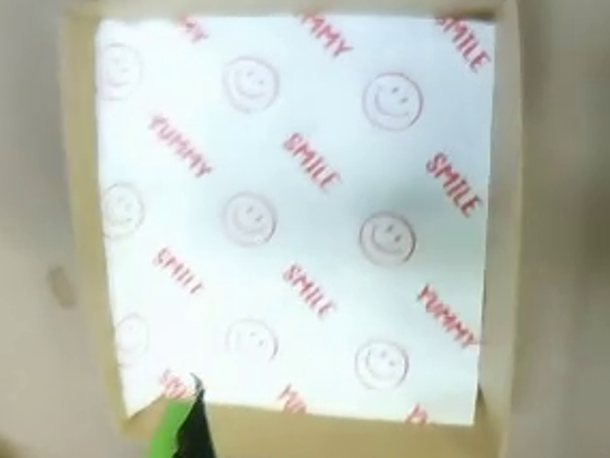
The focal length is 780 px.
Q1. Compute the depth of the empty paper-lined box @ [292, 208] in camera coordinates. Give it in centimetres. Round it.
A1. 25 cm.

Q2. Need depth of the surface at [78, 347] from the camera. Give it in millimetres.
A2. 292 mm.

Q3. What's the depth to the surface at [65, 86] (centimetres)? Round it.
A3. 23 cm.

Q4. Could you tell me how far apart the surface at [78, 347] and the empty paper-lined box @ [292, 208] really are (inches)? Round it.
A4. 4 in.

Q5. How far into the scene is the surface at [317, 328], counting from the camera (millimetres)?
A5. 261 mm.

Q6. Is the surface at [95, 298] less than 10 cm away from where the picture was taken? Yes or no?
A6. No.

